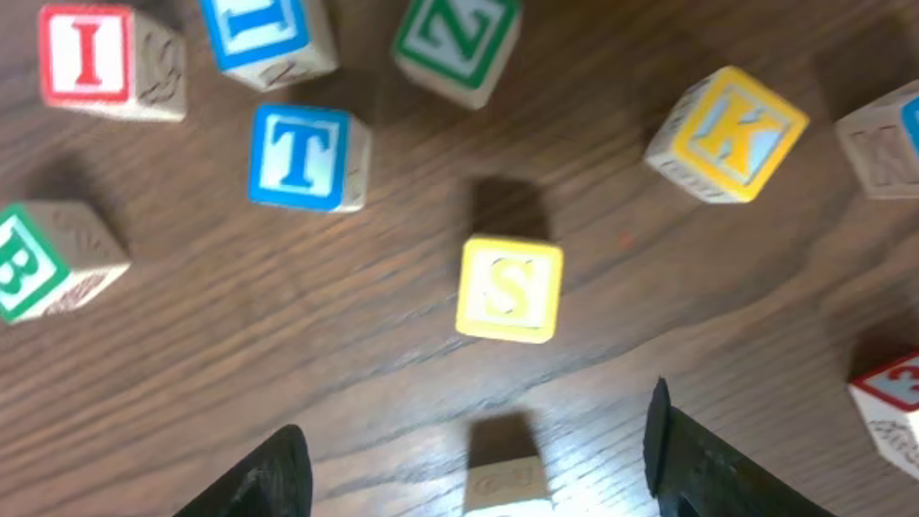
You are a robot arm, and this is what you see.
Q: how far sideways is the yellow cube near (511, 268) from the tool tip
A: For the yellow cube near (511, 268): 0.013 meters to the right.
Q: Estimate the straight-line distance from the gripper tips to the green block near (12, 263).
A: The green block near (12, 263) is 0.171 meters away.
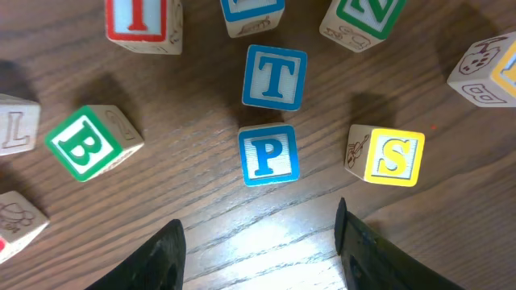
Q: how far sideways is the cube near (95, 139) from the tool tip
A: For the cube near (95, 139): 0.081 meters to the left.
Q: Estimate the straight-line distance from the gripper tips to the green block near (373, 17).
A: The green block near (373, 17) is 0.119 meters away.
